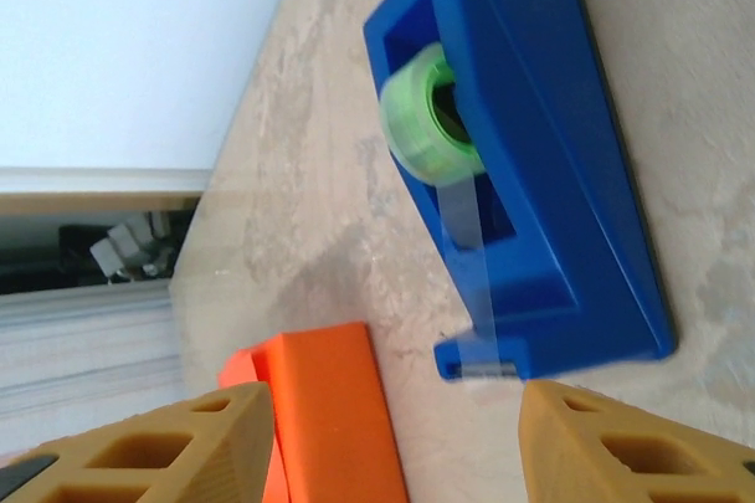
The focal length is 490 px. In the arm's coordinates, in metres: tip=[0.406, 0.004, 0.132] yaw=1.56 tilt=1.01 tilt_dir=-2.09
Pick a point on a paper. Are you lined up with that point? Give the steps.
Paper: pixel (329, 429)
Going straight down, the gripper lands at: (692, 319)
Gap right in the picture ≈ -0.180 m
Gap up in the picture ≈ -0.094 m
Picture right, in the arm's axes = (cos(yaw), sin(yaw)) = (cos(1.56), sin(1.56)) = (0.011, 1.000)
Picture up, in the arm's axes = (-sin(yaw), cos(yaw)) = (-1.000, 0.011)
Move = gap right · picture right + gap up · picture up = -0.180 · (0.011, 1.000) + (-0.094) · (-1.000, 0.011) = (0.092, -0.181) m
Goal = tip + move = (0.406, 0.004) + (0.092, -0.181) = (0.498, -0.177) m
Distance to move = √(0.092² + (-0.181)²) = 0.203 m
Lined up (within 0.02 m)? 0.203 ≥ 0.02, so no
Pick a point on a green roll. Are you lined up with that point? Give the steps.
Green roll: pixel (429, 118)
Going straight down, the gripper lands at: (692, 319)
Gap right in the picture ≈ -0.045 m
Gap up in the picture ≈ 0.066 m
Picture right, in the arm's axes = (cos(yaw), sin(yaw)) = (cos(1.56), sin(1.56)) = (0.011, 1.000)
Picture up, in the arm's axes = (-sin(yaw), cos(yaw)) = (-1.000, 0.011)
Move = gap right · picture right + gap up · picture up = -0.045 · (0.011, 1.000) + 0.066 · (-1.000, 0.011) = (-0.066, -0.044) m
Goal = tip + move = (0.406, 0.004) + (-0.066, -0.044) = (0.340, -0.040) m
Distance to move = √((-0.066)² + (-0.044)²) = 0.079 m
Lined up (within 0.02 m)? 0.079 ≥ 0.02, so no
